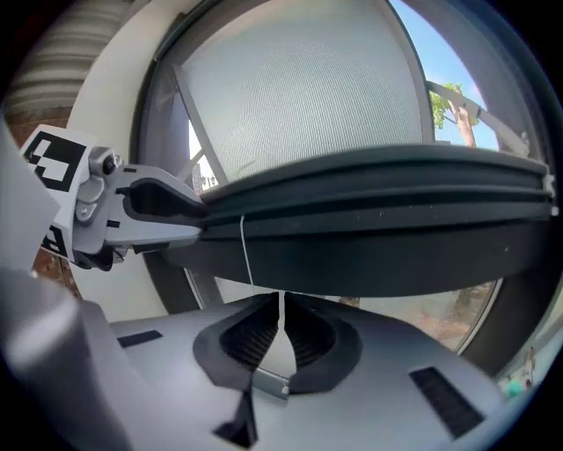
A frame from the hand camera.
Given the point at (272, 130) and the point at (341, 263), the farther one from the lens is the point at (272, 130).
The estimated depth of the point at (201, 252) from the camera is 19 cm.
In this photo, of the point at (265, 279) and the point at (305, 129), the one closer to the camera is the point at (265, 279).
